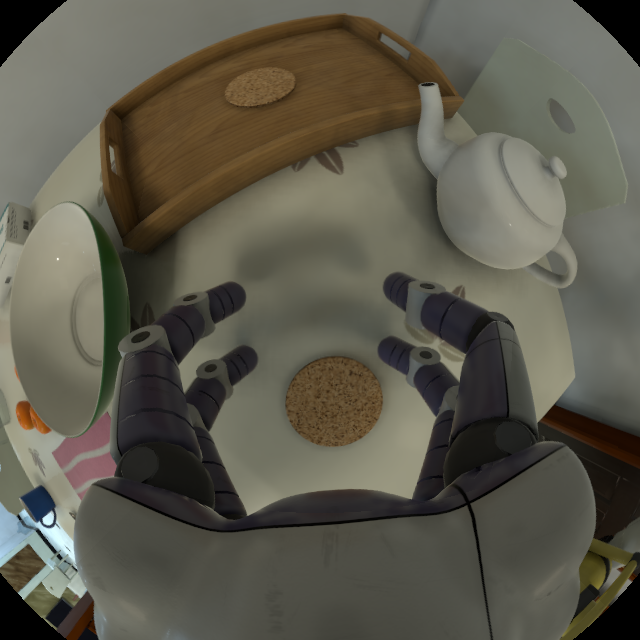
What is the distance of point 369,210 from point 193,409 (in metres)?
0.24

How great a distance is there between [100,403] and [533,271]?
1.491ft

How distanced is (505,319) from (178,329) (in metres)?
0.17

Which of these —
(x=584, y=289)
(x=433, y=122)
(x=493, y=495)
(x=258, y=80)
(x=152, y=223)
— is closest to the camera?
(x=493, y=495)

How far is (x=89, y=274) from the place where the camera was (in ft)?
0.71

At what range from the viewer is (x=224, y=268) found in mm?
237

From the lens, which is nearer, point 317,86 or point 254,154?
point 254,154

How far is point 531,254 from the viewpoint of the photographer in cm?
15.1

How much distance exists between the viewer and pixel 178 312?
5.11 inches

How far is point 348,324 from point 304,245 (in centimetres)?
9.1

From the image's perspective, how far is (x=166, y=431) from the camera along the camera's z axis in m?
0.06

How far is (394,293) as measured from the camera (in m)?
0.17

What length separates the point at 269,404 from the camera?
0.790ft

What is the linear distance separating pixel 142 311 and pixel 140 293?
0.071ft

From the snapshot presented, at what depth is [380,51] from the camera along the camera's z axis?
8.78 inches

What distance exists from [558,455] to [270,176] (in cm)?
29.9

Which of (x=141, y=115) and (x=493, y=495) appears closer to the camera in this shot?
(x=493, y=495)

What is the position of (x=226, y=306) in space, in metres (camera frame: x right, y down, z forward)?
(-0.067, -0.010, 0.166)

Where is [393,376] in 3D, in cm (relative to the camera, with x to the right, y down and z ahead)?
(7.6, 5.9, 24.4)

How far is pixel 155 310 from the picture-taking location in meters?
0.24

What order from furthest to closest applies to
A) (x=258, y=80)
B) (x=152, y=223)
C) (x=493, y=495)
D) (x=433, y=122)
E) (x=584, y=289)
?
1. (x=584, y=289)
2. (x=258, y=80)
3. (x=152, y=223)
4. (x=433, y=122)
5. (x=493, y=495)

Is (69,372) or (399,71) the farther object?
(399,71)

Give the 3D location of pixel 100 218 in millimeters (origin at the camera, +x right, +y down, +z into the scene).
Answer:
(-314, -145, 230)
